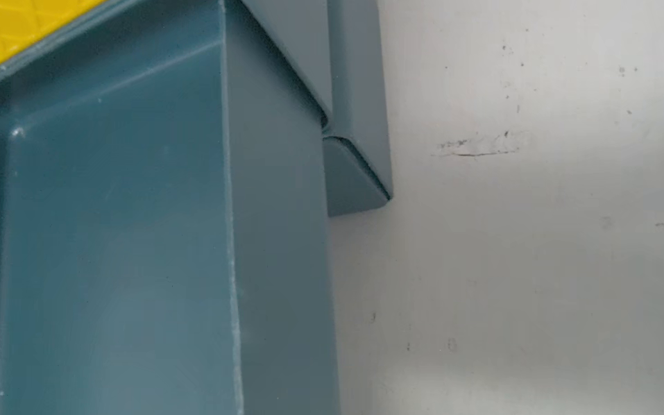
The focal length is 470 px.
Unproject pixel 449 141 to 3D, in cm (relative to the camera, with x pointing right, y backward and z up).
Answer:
(4.7, -22.6, 2.7)

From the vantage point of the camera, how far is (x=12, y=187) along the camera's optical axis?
183 mm

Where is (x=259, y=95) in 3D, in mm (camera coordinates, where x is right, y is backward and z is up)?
(-17, -103, 23)

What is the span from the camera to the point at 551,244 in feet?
0.671

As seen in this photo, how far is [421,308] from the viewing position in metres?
0.209

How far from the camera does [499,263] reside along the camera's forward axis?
20.7 cm

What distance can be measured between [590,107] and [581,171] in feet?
0.081

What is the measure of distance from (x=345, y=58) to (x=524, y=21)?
99 millimetres

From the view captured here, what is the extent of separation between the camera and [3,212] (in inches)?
7.19

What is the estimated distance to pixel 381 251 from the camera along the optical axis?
0.221 m

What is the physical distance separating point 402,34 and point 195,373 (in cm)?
18.1

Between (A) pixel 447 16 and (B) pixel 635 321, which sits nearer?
(B) pixel 635 321

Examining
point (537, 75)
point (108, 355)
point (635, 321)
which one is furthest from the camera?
point (537, 75)

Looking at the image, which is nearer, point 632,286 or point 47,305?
point 47,305

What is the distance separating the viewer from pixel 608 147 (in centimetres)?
20.8

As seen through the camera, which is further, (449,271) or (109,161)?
(449,271)

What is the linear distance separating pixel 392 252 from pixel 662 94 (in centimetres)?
10.8

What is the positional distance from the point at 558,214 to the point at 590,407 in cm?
6.4

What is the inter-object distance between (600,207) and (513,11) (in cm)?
8.8

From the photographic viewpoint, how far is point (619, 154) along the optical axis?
207mm

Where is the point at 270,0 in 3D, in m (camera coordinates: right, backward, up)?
(-0.014, -0.101, 0.042)

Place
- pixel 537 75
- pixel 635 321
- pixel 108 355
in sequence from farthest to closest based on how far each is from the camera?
pixel 537 75 > pixel 635 321 > pixel 108 355

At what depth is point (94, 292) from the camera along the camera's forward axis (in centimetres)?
16.0
